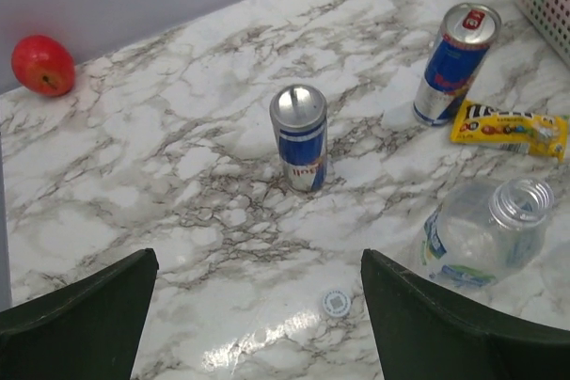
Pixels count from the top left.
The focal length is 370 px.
fingertip plane to the yellow snack packet ... 241 mm
the white bottle cap located at (336,301) sideways correction ... 74 mm to the right
the white bottle cap located at (336,301) forward distance from tips along the gripper's pointing direction ... 96 mm
